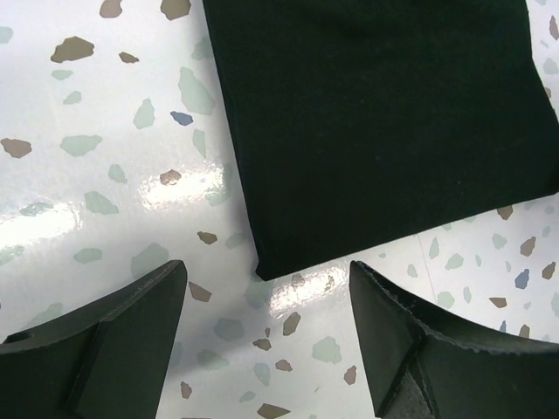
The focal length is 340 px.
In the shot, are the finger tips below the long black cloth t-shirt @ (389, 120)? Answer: Yes.
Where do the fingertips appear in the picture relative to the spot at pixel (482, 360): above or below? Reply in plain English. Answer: The fingertips appear above the spot at pixel (482, 360) in the picture.
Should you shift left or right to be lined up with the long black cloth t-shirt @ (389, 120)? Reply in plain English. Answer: Right, as far as I can tell.
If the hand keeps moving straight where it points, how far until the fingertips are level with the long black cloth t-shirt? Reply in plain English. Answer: The long black cloth t-shirt is 4.0 in ahead.
